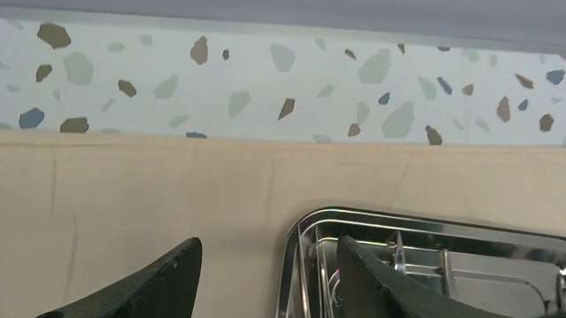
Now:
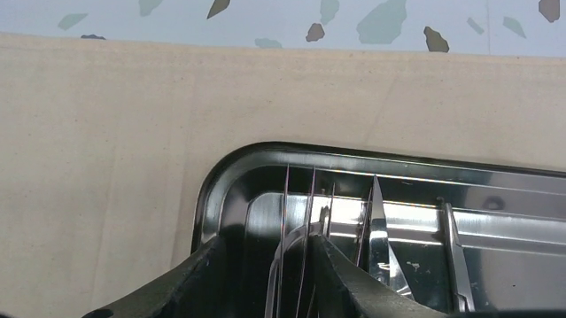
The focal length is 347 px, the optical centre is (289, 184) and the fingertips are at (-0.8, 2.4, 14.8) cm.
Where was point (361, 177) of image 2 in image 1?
[389, 230]
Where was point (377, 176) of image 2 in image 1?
[399, 229]
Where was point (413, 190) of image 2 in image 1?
[422, 239]
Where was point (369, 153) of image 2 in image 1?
[394, 216]
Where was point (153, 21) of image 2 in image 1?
[239, 122]
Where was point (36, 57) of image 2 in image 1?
[156, 153]
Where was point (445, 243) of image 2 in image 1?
[443, 275]
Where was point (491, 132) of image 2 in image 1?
[469, 199]
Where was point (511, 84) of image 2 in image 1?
[481, 166]
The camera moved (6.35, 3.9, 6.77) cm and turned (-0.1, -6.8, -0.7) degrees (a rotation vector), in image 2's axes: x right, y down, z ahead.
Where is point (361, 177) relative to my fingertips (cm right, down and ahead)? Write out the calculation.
Match in image 1: (389, 230)
Lens distortion: small
Corrected for the turn = (389, 230) rotated by (0.1, 6.8, 0.7) degrees = (435, 233)
Disparity in x = 435 - 361 = 74 px
Pixels from centre = 435 - 289 = 146 px
Depth = (focal length · move right - pixels from centre · move ahead) / disparity = (347 · 6.35 - 146 · 6.77) / 74 = (2203.45 - 988.42) / 74 = 1215.03 / 74 = 16.4 cm
Right of the camera = (x - centre x) · depth / focal length = (361 - 289) · 16.4 / 347 = 3.4 cm
Down from the camera = (y - centre y) · depth / focal length = (177 - 184) · 16.4 / 347 = -0.3 cm
Offset = (right, down, depth) - fingertips = (3.4, -0.3, 16.4) - (-0.8, 2.4, 14.8) = (4.2, -2.7, 1.6) cm
If I closed now, would that point be between the fingertips? no
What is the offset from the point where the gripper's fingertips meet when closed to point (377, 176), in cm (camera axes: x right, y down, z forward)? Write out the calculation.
Match in image 1: (399, 229)
Lens distortion: small
Corrected for the turn = (399, 229) rotated by (0.1, 6.8, 0.7) degrees = (446, 232)
Disparity in x = 446 - 377 = 69 px
Pixels from centre = 446 - 289 = 157 px
Depth = (focal length · move right - pixels from centre · move ahead) / disparity = (347 · 6.35 - 157 · 6.77) / 69 = (2203.45 - 1062.89) / 69 = 1140.56 / 69 = 16.5 cm
Right of the camera = (x - centre x) · depth / focal length = (377 - 289) · 16.5 / 347 = 4.2 cm
Down from the camera = (y - centre y) · depth / focal length = (176 - 184) · 16.5 / 347 = -0.4 cm
Offset = (right, down, depth) - fingertips = (4.2, -0.4, 16.5) - (-0.8, 2.4, 14.8) = (5.0, -2.8, 1.7) cm
If I closed now, would that point be between the fingertips? no
